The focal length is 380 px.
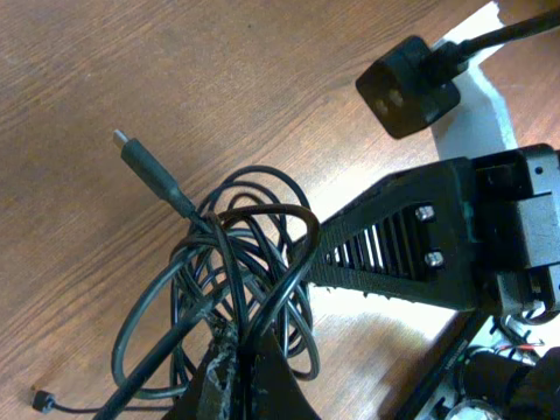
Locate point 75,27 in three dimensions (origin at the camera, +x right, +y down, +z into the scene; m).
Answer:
(-0.199, -0.177, 0.351)

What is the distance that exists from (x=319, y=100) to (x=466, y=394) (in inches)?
14.60

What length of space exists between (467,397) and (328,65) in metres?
0.409

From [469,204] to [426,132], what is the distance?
35.3cm

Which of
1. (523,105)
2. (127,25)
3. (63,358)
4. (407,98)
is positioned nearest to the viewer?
(407,98)

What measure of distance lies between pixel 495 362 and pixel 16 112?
538mm

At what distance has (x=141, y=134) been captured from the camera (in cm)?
36.5

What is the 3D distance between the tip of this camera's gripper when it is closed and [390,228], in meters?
0.105

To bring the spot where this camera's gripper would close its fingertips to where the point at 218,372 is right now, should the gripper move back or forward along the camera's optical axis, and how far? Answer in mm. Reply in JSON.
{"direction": "back", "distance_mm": 27}

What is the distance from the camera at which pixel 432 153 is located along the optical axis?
49.3 centimetres

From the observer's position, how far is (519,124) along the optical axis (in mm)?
555

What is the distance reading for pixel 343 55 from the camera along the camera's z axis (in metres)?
0.459

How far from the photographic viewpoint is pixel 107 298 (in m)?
0.341

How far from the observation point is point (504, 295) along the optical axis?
0.514ft

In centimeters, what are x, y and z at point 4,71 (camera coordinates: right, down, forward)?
(-25.2, -12.6, 32.5)

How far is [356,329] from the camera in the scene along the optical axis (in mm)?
433

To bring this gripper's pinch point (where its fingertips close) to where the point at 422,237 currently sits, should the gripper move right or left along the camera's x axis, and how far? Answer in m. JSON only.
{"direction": "right", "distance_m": 0.072}

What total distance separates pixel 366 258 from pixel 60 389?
30.6 cm

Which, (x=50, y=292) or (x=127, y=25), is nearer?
(x=50, y=292)

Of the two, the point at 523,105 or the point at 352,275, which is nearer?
the point at 352,275

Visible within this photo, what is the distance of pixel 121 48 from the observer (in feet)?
1.200

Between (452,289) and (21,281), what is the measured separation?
337 mm

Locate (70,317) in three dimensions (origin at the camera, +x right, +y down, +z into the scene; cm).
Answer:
(-19.0, 9.8, 32.8)

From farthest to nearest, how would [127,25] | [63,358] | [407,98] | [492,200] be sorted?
[127,25] > [63,358] > [407,98] > [492,200]

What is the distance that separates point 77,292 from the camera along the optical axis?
0.332 metres

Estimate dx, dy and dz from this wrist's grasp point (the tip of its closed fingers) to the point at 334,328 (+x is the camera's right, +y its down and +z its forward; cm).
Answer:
(6.7, 9.7, 32.8)

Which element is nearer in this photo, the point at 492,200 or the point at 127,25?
the point at 492,200
